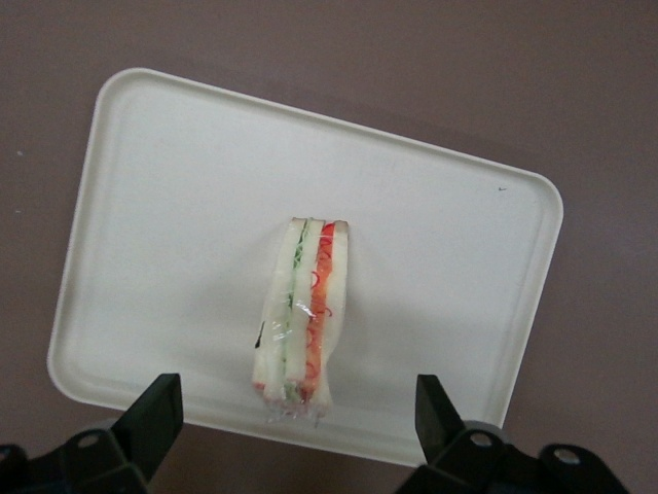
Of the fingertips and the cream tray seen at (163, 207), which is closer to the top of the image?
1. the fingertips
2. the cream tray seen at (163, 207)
2
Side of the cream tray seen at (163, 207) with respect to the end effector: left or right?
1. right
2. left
2
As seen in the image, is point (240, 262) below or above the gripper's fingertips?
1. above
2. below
1
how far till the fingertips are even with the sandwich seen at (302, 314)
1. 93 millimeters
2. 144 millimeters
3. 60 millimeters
1
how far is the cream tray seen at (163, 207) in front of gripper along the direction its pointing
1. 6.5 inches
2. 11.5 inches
1
